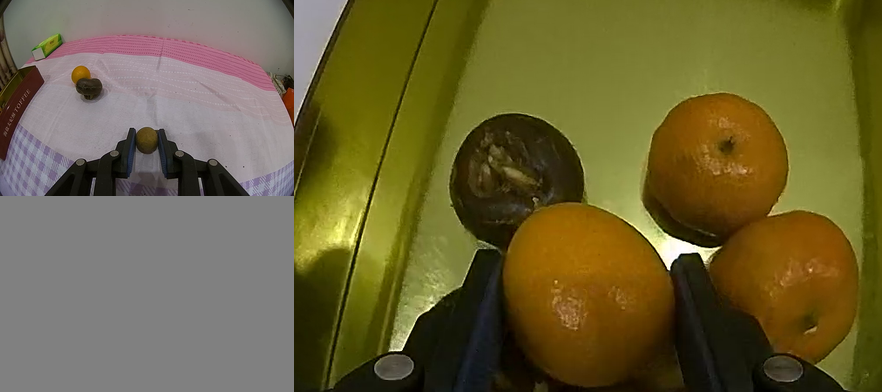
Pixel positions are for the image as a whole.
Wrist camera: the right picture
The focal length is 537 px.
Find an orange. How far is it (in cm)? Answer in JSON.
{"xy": [589, 295], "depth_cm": 9.8}
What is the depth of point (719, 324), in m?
0.087
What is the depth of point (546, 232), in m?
0.107
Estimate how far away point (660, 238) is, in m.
0.151
